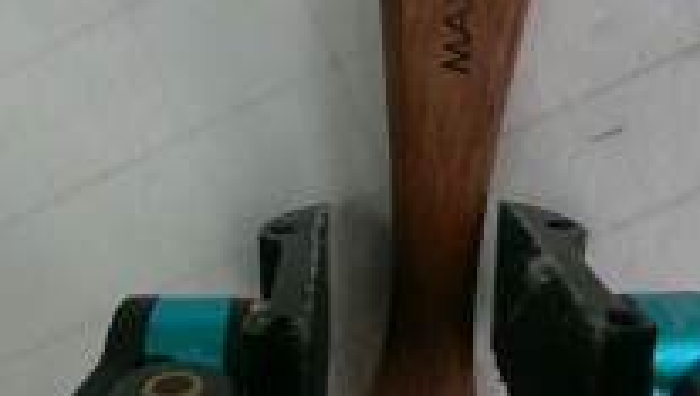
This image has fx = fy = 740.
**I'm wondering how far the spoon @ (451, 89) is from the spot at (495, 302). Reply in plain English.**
The distance from the spot at (495, 302) to the spoon @ (451, 89) is 1.1 inches.

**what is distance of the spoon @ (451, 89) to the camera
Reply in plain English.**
The z-distance from the camera to the spoon @ (451, 89) is 3.7 inches.

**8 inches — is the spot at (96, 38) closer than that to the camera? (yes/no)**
yes

